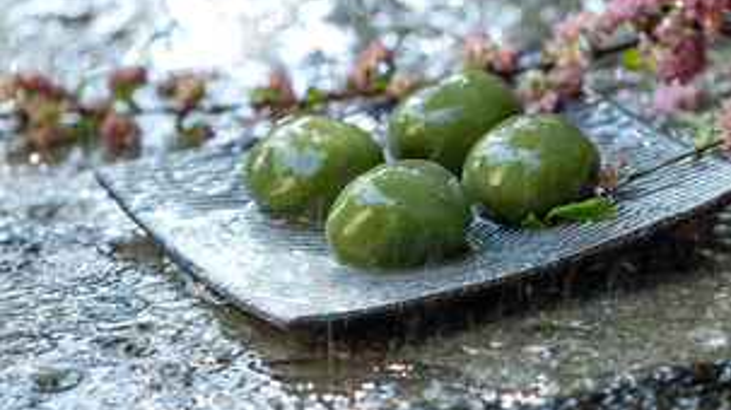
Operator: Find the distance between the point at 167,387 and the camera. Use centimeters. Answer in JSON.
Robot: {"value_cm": 68.6}
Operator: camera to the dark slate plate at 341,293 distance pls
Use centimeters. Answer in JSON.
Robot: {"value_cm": 69.1}
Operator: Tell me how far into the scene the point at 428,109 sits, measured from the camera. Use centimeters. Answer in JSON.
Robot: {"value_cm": 77.2}
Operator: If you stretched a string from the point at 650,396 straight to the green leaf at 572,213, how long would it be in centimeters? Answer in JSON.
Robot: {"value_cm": 9.0}
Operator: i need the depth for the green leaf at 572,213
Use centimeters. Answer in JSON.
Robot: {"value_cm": 71.8}
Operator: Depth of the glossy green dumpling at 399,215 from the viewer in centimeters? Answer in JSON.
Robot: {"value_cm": 70.1}
